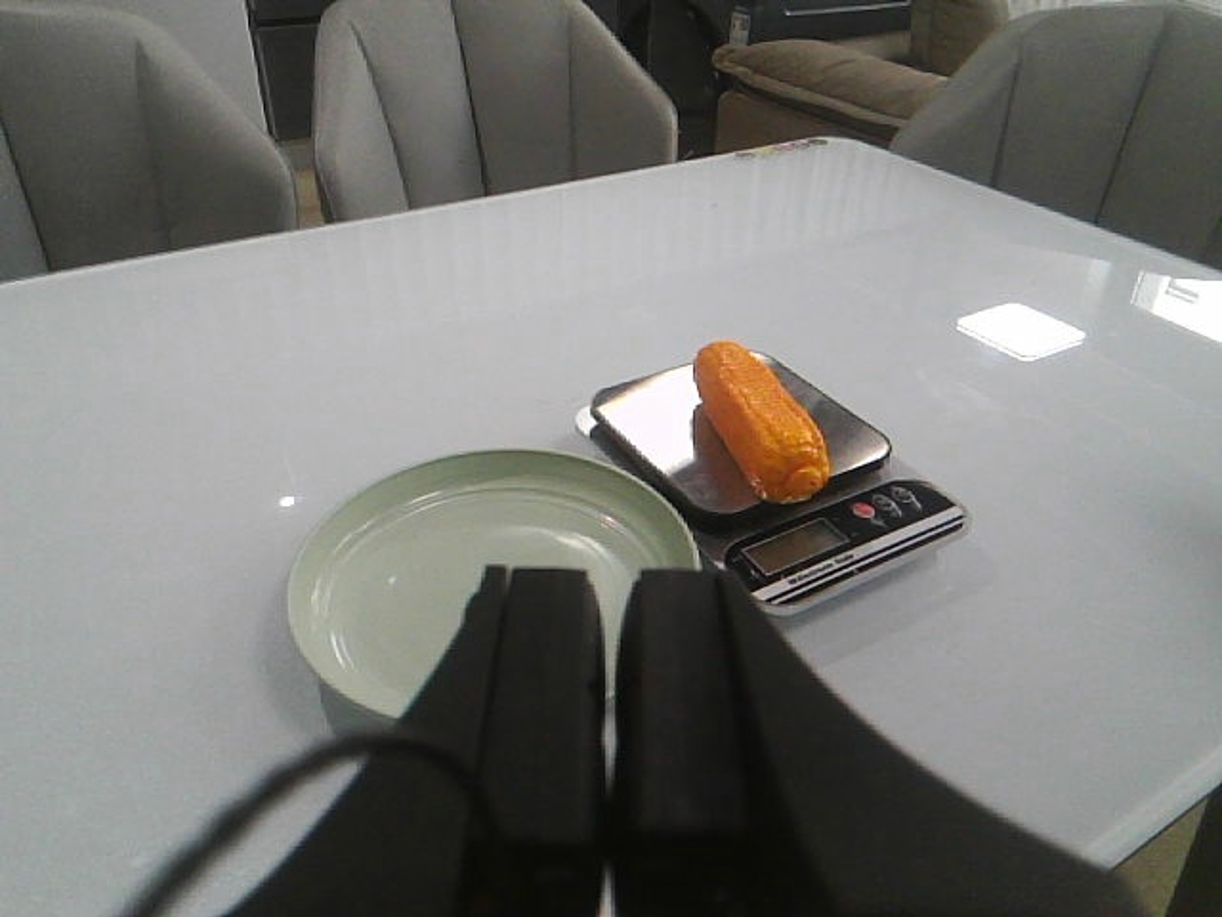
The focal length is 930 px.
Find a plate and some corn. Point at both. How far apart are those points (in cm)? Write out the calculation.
Plate: at (384, 577), depth ~ 47.7 cm
Corn: at (770, 434), depth ~ 47.4 cm
Gap in the image plane ~ 20.9 cm
Depth gap = 47.7 - 47.4 = 0.3 cm
Straight-line distance = sqrt(gap in the image plane**2 + depth gap**2) = sqrt(20.9**2 + 0.3**2) = 20.9 cm
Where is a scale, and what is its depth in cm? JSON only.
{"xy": [804, 553], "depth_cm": 47.5}
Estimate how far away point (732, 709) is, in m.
0.088
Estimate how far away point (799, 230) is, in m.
0.923
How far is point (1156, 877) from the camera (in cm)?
36.2
